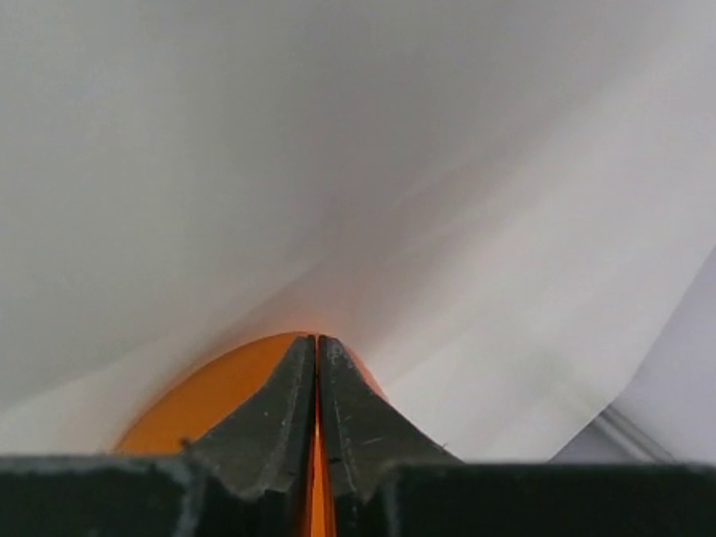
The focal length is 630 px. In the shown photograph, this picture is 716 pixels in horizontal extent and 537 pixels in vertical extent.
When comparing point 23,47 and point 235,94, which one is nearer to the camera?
point 23,47

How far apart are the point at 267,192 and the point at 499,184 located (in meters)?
0.10

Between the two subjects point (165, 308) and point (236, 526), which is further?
point (165, 308)

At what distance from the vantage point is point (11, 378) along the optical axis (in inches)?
4.43

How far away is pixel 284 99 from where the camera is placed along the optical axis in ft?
0.39

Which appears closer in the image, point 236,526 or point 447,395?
point 236,526

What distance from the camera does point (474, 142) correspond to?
0.575ft

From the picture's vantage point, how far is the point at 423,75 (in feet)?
0.47

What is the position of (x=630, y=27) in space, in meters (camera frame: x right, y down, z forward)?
(0.084, -0.075, 0.198)

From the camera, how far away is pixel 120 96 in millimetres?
95

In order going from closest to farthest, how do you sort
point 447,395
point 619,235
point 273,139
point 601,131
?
point 273,139 < point 601,131 < point 447,395 < point 619,235

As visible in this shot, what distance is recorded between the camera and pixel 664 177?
321mm

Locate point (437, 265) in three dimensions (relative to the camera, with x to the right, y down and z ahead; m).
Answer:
(0.026, -0.001, 0.207)

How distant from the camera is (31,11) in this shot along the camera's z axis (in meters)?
0.08

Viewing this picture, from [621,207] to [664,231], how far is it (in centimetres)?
10.8

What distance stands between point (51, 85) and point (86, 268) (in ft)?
0.12

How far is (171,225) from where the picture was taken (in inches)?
4.62

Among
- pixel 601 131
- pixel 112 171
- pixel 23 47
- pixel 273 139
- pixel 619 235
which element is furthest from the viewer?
pixel 619 235

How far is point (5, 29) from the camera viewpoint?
0.08 meters

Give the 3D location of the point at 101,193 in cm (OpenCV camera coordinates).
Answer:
(-4.3, -1.3, 10.2)

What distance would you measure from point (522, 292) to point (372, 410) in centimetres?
19.8

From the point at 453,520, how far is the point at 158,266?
0.331 feet

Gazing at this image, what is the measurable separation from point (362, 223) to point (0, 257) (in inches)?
3.49
